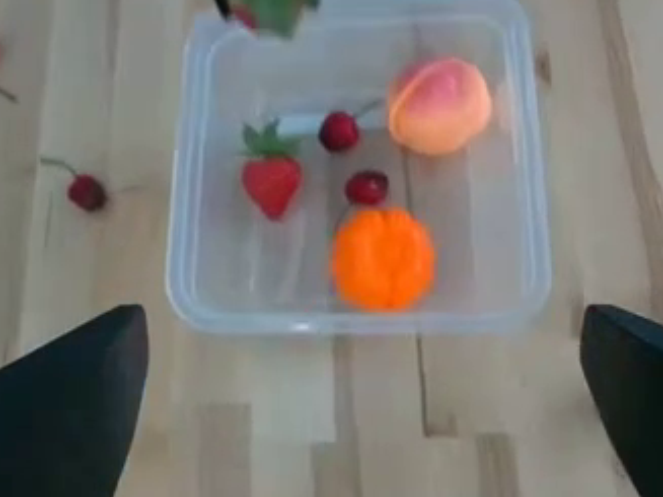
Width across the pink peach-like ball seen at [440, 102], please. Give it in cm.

5.3

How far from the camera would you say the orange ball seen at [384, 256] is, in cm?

31.6

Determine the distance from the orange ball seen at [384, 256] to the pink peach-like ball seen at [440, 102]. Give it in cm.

8.2

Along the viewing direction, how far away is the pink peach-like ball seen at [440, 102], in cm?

32.9

